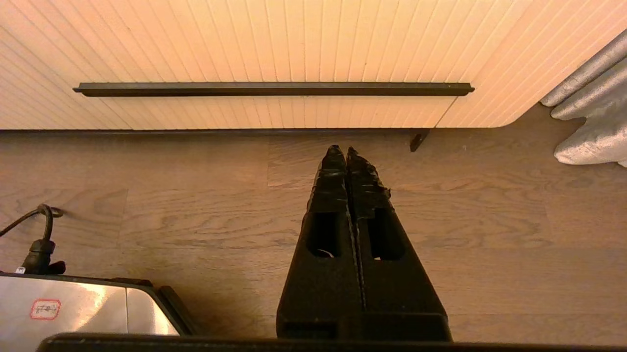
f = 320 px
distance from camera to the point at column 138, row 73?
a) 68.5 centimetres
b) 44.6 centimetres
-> b
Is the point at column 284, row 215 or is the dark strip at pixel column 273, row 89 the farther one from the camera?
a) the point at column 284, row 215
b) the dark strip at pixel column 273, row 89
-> a
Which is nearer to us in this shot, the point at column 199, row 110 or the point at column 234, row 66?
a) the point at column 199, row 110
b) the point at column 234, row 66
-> b
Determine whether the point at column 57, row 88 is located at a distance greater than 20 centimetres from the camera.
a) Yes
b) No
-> a
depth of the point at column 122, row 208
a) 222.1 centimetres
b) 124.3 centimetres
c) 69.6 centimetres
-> c
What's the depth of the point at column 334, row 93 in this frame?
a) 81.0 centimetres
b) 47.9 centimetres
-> b
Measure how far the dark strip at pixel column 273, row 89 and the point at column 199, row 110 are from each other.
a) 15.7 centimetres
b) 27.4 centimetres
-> a
